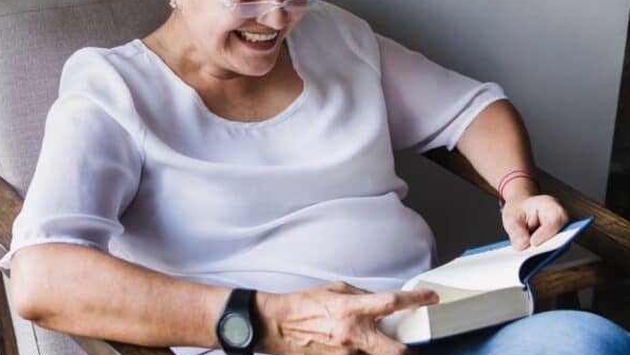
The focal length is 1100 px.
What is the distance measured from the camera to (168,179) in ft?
5.13

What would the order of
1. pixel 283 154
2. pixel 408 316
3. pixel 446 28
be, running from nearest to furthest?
pixel 408 316 < pixel 283 154 < pixel 446 28

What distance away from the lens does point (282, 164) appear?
5.43 feet

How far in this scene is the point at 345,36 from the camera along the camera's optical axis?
181 centimetres

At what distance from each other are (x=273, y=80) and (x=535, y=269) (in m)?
0.53

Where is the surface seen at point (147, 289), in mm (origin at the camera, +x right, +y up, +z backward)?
(-212, -141, -1388)

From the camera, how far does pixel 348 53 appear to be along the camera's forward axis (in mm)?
1805

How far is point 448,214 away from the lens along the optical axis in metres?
2.31

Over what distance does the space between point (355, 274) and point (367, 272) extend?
0.02m

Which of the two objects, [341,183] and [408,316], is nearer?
[408,316]

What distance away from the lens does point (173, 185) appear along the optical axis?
1.57m

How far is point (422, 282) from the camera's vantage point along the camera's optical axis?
1486mm

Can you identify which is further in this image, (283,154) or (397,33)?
(397,33)

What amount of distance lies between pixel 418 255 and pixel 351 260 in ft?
0.45

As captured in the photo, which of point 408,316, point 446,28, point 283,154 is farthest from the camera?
point 446,28

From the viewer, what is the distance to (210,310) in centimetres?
138

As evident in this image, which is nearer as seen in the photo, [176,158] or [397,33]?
[176,158]

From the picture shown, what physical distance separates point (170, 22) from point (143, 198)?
0.28 meters

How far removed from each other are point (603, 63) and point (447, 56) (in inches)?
12.4

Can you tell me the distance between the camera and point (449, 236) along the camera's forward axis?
92.0 inches

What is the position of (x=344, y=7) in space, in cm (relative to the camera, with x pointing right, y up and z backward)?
(6, 33, -215)

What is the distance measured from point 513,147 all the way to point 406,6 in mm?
454

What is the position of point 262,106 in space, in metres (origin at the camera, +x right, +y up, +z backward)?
(-0.08, 0.11, -1.68)
